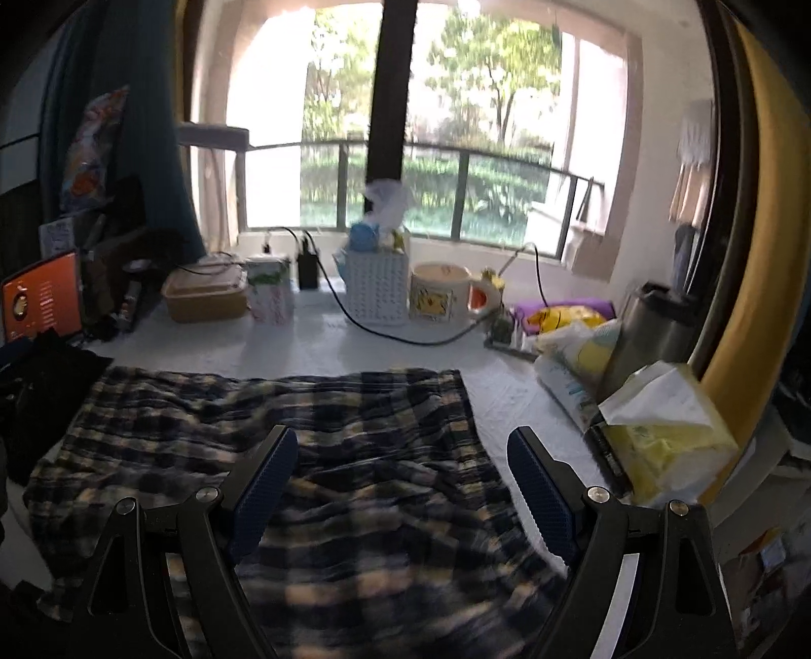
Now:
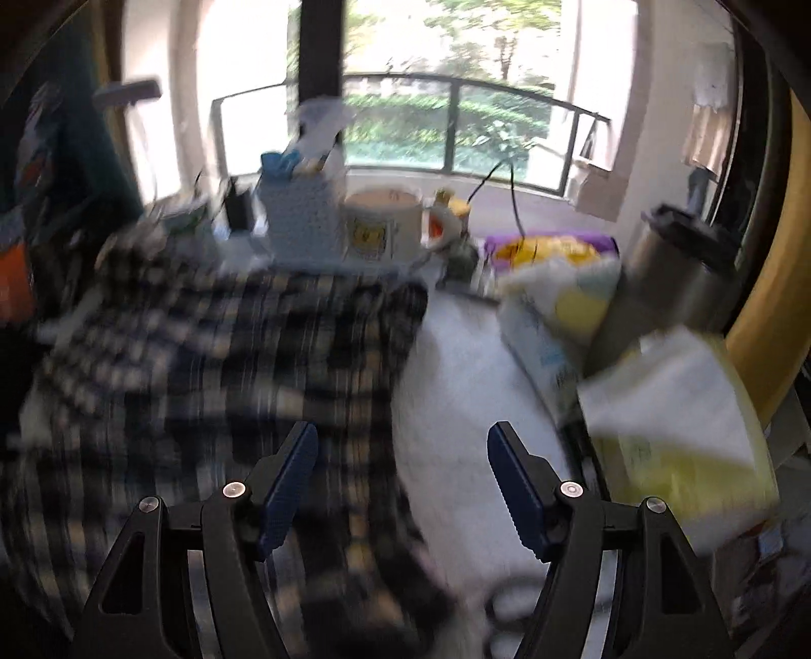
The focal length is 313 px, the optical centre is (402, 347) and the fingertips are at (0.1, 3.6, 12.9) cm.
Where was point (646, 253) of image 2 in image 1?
[636, 317]
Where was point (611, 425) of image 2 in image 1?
[619, 422]
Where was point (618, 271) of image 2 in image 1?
[619, 329]
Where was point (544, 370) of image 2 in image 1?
[571, 398]
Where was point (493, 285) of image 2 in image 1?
[534, 344]
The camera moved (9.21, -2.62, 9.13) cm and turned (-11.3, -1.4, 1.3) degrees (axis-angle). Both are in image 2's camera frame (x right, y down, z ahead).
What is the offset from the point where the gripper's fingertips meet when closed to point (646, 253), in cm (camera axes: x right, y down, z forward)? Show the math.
Match in image 1: (636, 317)
Lens distortion: too large to triangulate
Estimated depth: about 15.1 cm
Right of the camera: about 16.0 cm
Down from the camera: about -6.1 cm
Offset = (right, down, depth) - fingertips = (16.0, -6.1, 15.1) - (0.1, 3.6, 12.9) = (15.9, -9.7, 2.2) cm
Between the fingers? no
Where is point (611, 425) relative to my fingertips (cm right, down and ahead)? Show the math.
Match in image 1: (619, 422)
Lens distortion: too large to triangulate
Estimated depth: about 13.6 cm
Right of the camera: about 11.2 cm
Down from the camera: about 4.2 cm
Offset = (right, down, depth) - fingertips = (11.2, 4.2, 13.6) - (0.1, 3.6, 12.9) = (11.1, 0.6, 0.7) cm
Between the fingers? no
